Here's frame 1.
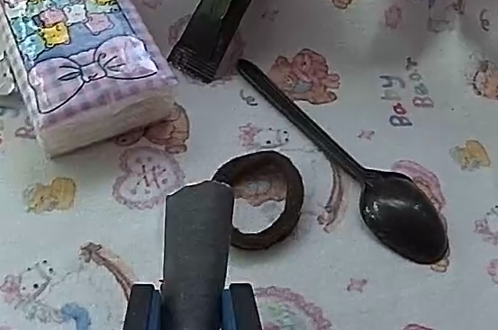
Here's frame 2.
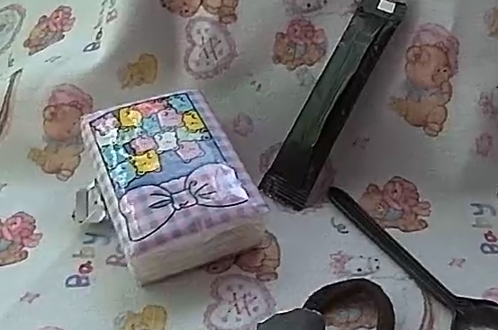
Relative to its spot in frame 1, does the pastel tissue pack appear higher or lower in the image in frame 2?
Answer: Lower
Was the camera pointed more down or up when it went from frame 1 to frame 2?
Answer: Up
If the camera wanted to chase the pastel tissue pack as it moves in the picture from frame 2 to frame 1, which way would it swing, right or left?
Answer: Left
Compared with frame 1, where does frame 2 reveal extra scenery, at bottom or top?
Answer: Top
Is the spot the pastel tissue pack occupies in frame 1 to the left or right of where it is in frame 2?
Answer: Left
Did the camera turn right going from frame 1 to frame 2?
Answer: No
